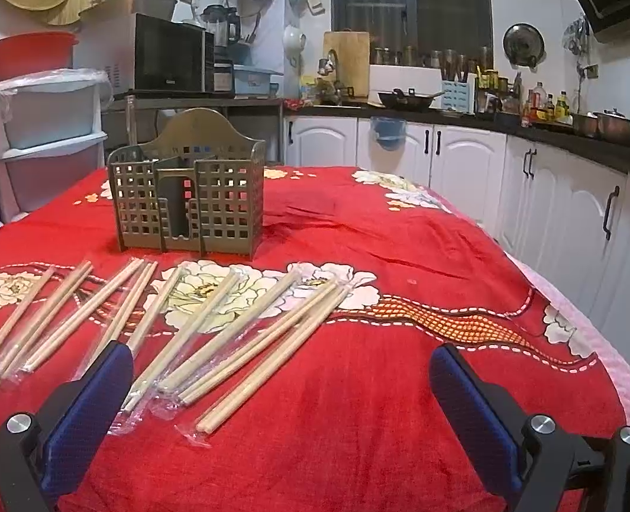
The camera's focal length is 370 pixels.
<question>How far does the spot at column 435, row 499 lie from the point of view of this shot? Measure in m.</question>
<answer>~0.142 m.</answer>
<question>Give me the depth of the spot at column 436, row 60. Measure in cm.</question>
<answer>~210.6 cm.</answer>
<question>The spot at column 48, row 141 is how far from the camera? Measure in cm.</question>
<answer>~69.3 cm.</answer>
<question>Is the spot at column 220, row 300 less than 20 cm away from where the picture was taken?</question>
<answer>No.</answer>
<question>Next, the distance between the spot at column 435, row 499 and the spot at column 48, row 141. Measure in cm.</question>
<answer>~99.4 cm.</answer>
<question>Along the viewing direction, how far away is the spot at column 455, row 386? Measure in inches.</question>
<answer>~3.7 in.</answer>
